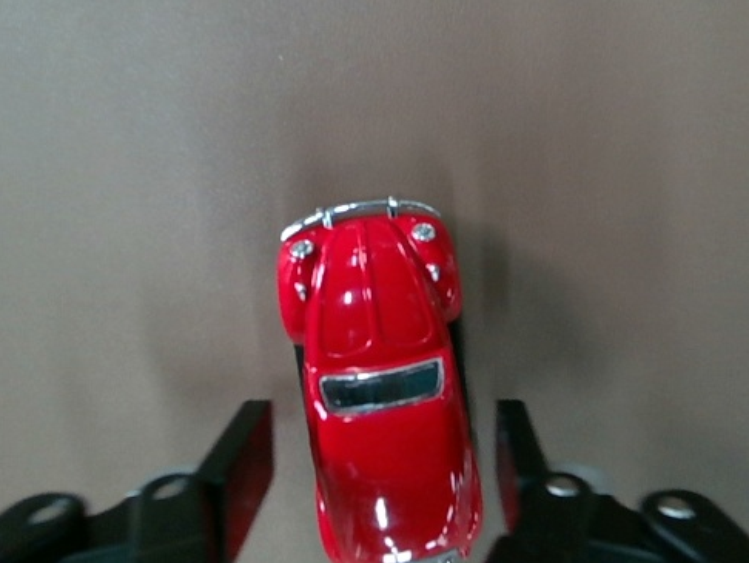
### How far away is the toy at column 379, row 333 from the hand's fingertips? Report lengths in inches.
approximately 1.6 in

